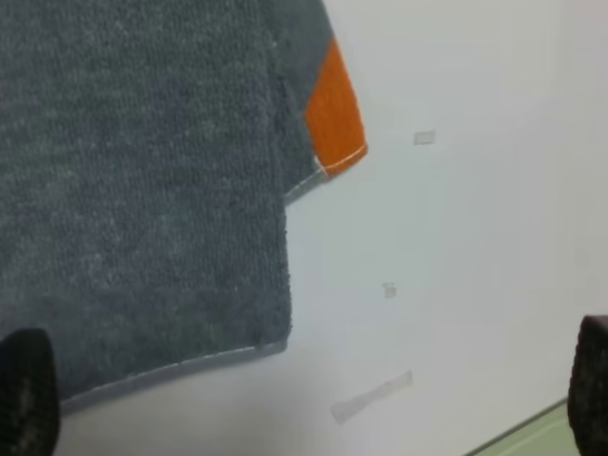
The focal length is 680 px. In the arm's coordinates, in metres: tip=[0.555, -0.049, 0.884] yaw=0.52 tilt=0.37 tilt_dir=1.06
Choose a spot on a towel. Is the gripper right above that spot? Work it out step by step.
Towel: pixel (113, 154)
Where the gripper would land: (169, 206)
Offset right in the image ≈ -0.019 m
Offset up in the image ≈ 0.020 m
Image right, in the arm's axes = (cos(yaw), sin(yaw)) = (cos(0.52), sin(0.52)) = (0.868, 0.497)
Image up, in the arm's axes = (-sin(yaw), cos(yaw)) = (-0.497, 0.868)
Move = offset right × image right + offset up × image up = -0.019 × (0.868, 0.497) + 0.020 × (-0.497, 0.868) = (-0.026, 0.008) m
New position = tip + move = (0.555, -0.049) + (-0.026, 0.008) = (0.529, -0.041) m
Distance to move = √((-0.026)² + 0.008²) = 0.027 m
Lined up (within 0.02 m)? 0.027 ≥ 0.02, so no
